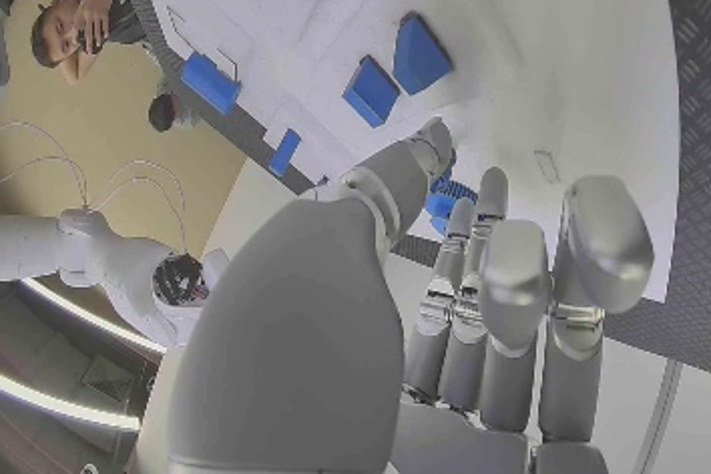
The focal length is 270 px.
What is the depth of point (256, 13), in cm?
13.2
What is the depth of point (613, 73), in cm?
6.0
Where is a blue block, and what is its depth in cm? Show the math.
Position in the image: (420, 61)
Edge pixels: (398, 32), (433, 83)
Size in the image = √((433 - 398)² + (83 - 32)²) = 62 px
True size ≈ 2.0 cm
Distance from the camera = focal length × true size / size in the image = 270 × 2.0 / 62 = 8.7 cm
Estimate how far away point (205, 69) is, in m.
0.222
